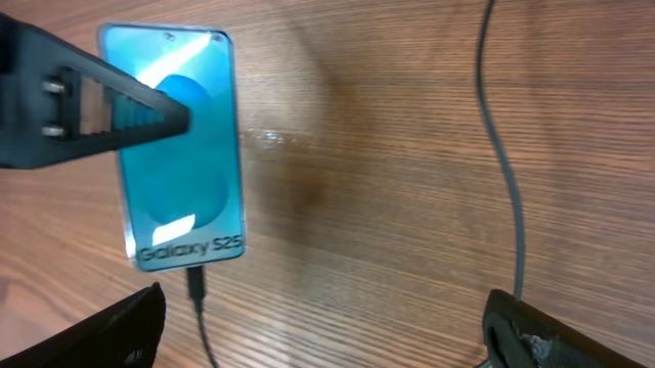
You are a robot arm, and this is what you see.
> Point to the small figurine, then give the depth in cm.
not in this picture
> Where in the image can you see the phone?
(185, 153)
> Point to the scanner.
no scanner visible
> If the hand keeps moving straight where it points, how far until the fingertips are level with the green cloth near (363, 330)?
not in view
